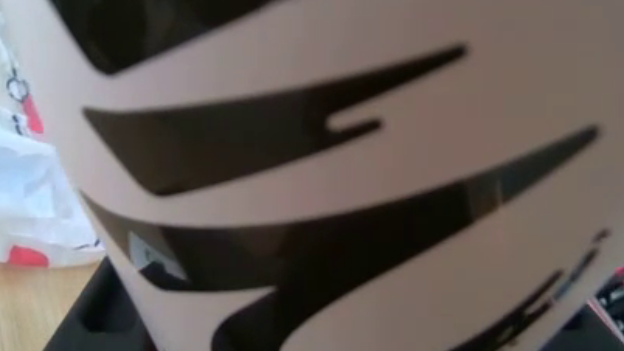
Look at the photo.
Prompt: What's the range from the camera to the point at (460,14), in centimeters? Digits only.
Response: 3.8

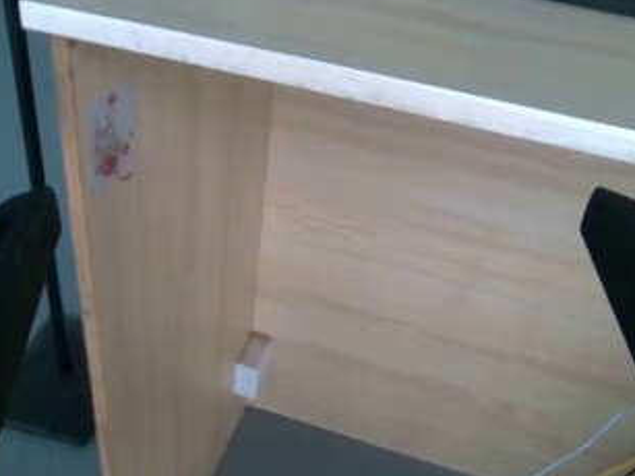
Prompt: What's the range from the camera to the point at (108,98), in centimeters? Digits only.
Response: 45.9

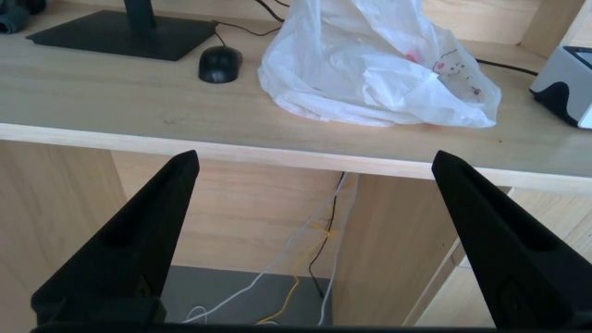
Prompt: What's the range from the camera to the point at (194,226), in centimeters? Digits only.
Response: 99.8

